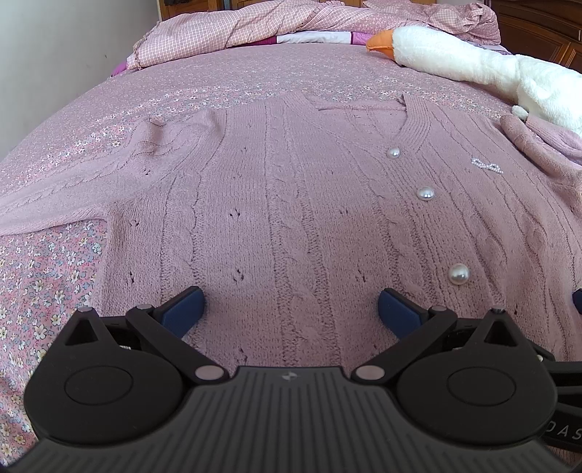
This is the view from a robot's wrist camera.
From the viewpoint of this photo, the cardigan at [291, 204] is 18.6 cm away.
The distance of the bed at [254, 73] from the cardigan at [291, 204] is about 43.0 cm.
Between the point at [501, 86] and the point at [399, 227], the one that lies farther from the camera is the point at [501, 86].
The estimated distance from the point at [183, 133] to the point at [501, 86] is 61.7 cm.
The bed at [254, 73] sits 48.6 cm from the camera.
